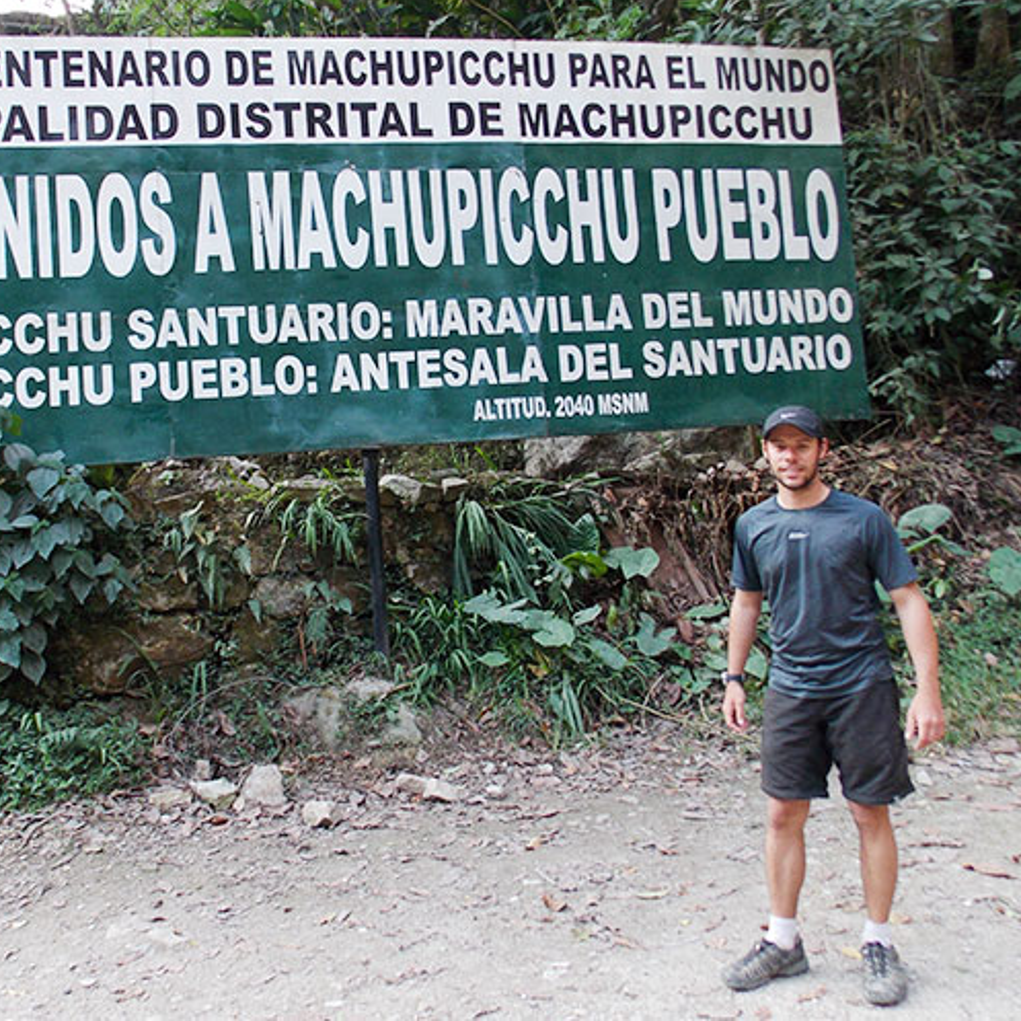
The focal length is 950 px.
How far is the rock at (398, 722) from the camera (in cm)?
467.6
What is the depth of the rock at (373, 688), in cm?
486.3
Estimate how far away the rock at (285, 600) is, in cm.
519.5
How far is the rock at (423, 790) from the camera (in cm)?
430.1
